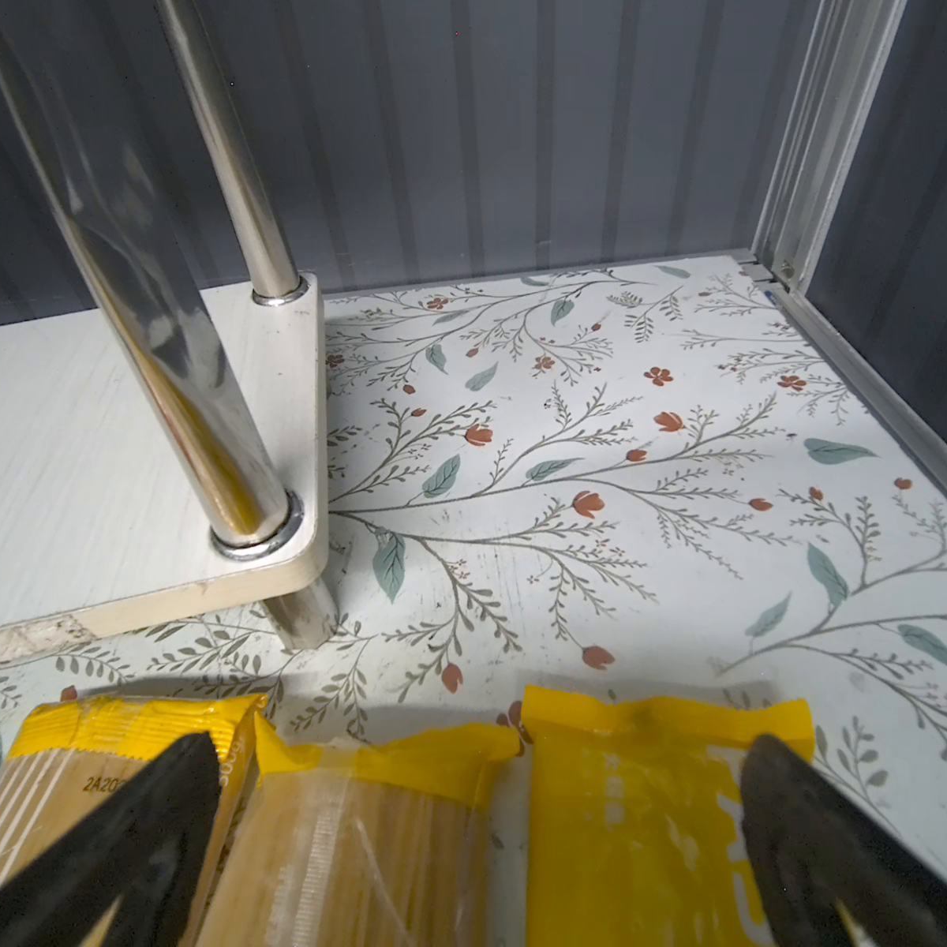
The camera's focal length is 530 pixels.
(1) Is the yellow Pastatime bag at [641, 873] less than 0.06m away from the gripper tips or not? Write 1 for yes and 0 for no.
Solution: 0
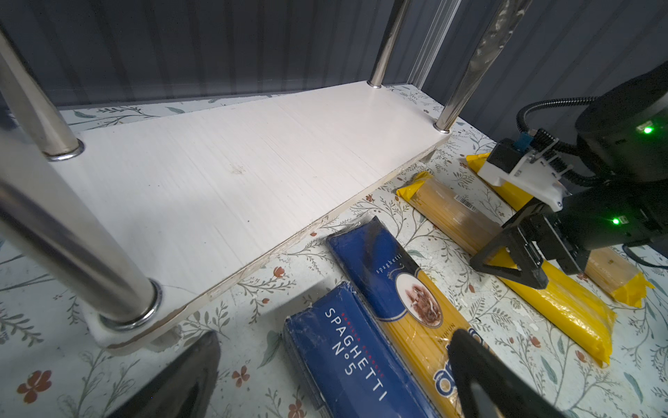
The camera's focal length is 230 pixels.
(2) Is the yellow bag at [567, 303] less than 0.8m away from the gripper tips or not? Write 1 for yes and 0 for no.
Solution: 1
